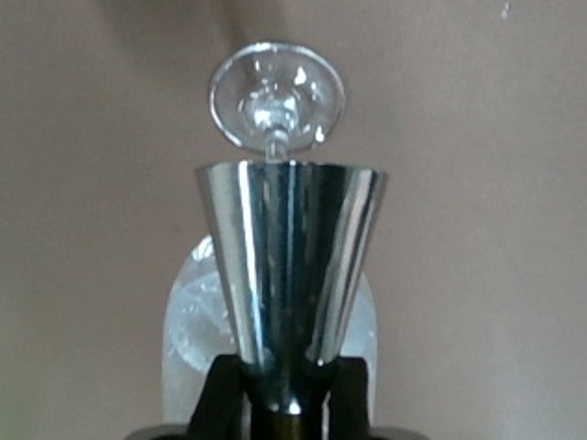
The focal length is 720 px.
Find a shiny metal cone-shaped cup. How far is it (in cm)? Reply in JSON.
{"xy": [292, 221], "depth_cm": 13.8}
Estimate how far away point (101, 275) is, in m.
0.458
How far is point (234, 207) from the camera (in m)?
0.141
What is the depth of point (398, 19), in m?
0.347
